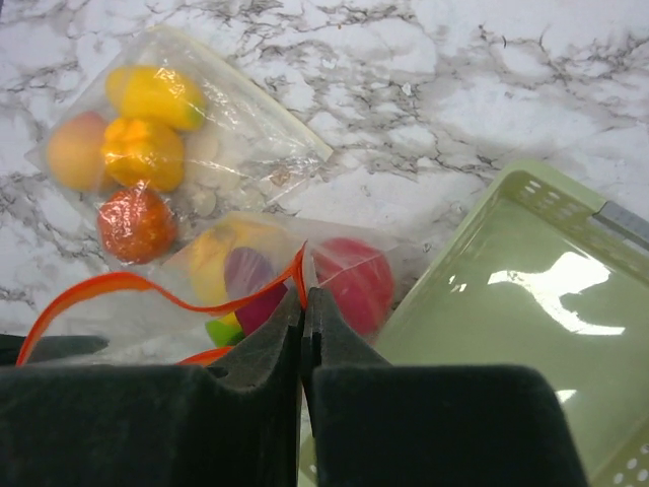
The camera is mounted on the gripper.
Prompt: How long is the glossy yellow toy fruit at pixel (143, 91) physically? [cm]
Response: About 11.2 cm

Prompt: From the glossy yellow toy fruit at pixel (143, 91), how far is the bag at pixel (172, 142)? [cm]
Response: About 5.7 cm

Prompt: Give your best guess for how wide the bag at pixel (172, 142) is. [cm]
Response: About 21.9 cm

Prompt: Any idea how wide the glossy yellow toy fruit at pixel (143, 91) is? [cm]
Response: About 5.2 cm

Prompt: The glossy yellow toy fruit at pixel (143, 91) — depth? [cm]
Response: About 39.7 cm

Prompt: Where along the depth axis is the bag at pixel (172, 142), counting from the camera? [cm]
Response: About 40.6 cm

